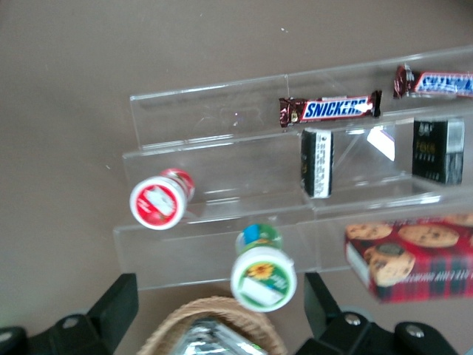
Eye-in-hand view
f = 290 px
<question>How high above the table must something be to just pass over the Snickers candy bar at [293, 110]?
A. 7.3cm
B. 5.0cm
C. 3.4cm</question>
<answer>B</answer>
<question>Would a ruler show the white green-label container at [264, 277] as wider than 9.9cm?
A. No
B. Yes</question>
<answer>A</answer>
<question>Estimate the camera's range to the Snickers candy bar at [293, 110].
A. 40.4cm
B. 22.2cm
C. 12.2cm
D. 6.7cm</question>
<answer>A</answer>
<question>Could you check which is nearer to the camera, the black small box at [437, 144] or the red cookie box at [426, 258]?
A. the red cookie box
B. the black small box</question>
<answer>A</answer>
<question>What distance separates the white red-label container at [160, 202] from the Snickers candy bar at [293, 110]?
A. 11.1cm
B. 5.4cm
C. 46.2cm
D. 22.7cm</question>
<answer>D</answer>
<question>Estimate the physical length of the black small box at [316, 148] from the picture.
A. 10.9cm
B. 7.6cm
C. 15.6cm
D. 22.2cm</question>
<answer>B</answer>
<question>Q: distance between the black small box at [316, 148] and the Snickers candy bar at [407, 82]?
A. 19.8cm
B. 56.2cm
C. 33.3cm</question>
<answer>A</answer>
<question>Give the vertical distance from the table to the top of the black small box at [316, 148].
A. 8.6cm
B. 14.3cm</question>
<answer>B</answer>
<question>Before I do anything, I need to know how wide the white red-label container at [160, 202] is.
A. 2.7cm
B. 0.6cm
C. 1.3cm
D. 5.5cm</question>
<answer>D</answer>
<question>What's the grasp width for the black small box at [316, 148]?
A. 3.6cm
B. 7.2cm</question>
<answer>A</answer>
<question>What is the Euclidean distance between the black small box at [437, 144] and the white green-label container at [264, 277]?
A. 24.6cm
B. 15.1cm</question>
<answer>A</answer>
